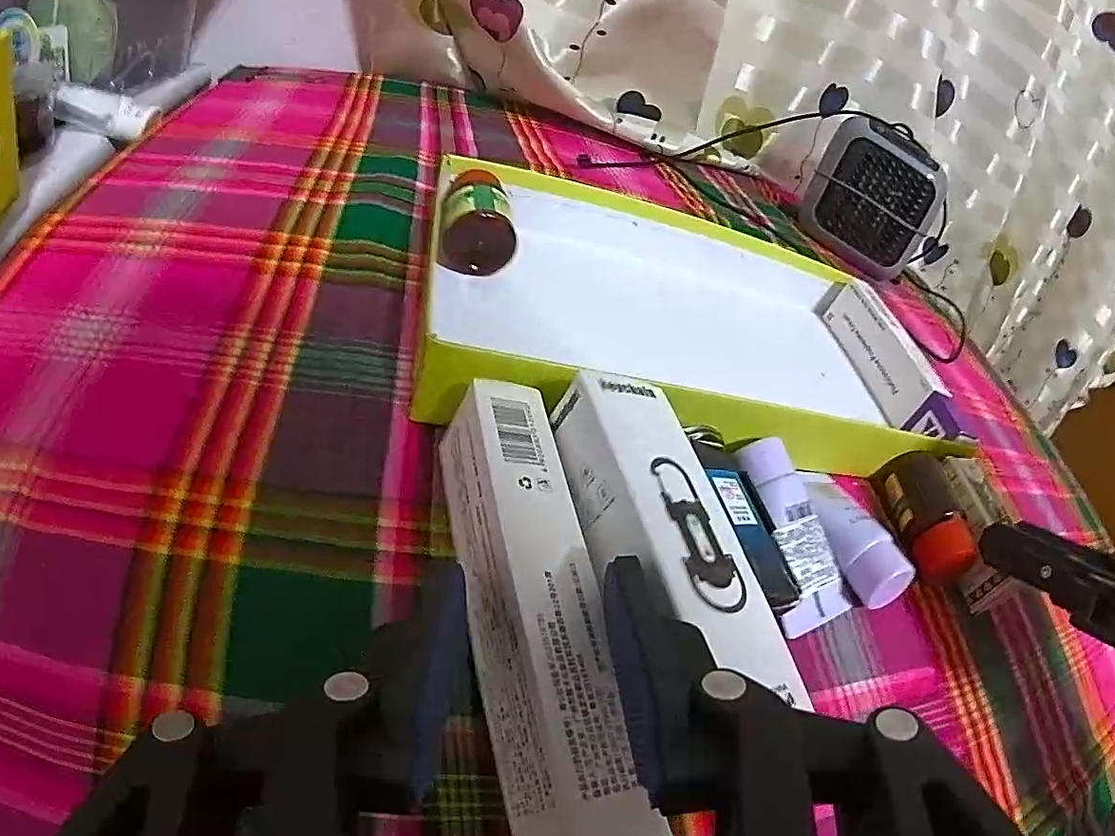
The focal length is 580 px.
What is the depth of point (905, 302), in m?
0.47
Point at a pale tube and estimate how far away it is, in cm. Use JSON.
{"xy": [860, 548], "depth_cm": 18.1}
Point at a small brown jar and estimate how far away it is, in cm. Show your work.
Pixel: (478, 218)
Opposite edges: (438, 220), (513, 224)
Size in the image = sqrt((513 - 438)^2 + (224 - 220)^2) = 75 px
Real size ≈ 3.2 cm
Distance from the camera = focal length * real size / size in the image = 580 * 3.2 / 75 = 24.7 cm
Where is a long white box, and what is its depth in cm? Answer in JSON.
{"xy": [542, 609], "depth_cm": 11.7}
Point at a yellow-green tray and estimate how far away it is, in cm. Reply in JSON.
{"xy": [646, 301], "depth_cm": 28.1}
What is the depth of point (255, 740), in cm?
6.8
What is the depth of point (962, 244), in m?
0.64
